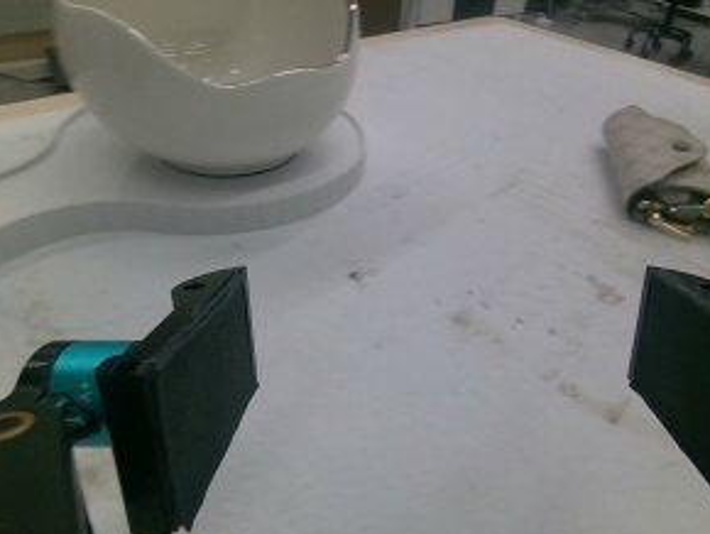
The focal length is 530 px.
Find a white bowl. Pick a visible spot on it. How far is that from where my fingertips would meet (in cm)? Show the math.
Where the fingertips would meet: at (442, 329), depth ~ 11.4 cm
White bowl: at (182, 74), depth ~ 20.7 cm
Forward = object depth - fingertip depth = 20.7 - 11.4 = 9.3 cm
Right of the fingertips ~ -9.3 cm
Down from the fingertips ~ -9.3 cm
Distance = sqrt(forward**2 + right**2 + down**2) = sqrt(9.3**2 + (-9.3)**2 + (-9.3)**2) = 16.1 cm
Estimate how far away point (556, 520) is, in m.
0.16
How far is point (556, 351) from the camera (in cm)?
21.6
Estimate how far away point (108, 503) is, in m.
0.14
